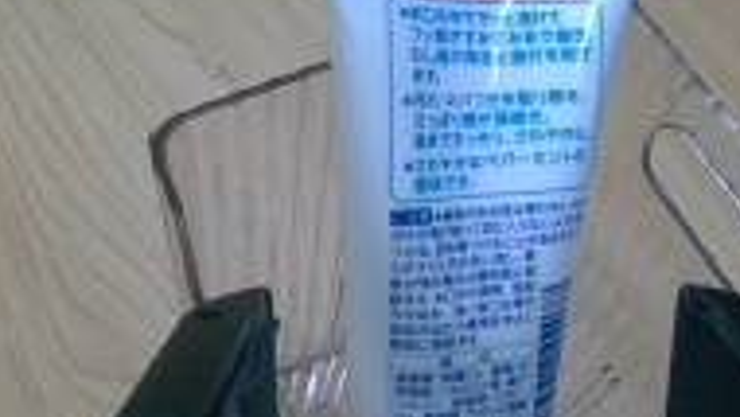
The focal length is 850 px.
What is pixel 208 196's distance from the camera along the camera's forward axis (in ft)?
0.500

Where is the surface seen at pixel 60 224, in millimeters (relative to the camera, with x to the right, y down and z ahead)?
(-87, 5, 244)

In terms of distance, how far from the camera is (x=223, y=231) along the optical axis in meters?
0.164

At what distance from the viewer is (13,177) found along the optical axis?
0.250 m

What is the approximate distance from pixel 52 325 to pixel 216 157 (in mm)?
106

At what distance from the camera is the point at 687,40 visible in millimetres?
333

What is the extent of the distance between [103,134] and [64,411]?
0.089 meters

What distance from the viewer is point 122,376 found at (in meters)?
0.221

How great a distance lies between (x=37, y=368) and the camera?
219 mm

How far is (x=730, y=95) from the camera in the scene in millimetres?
319

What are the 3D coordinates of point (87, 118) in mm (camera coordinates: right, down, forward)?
(-86, -27, 266)

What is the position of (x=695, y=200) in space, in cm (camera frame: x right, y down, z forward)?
(11.0, -0.2, 28.3)

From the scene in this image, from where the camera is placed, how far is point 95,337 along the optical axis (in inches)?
8.89

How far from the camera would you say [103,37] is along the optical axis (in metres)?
0.286
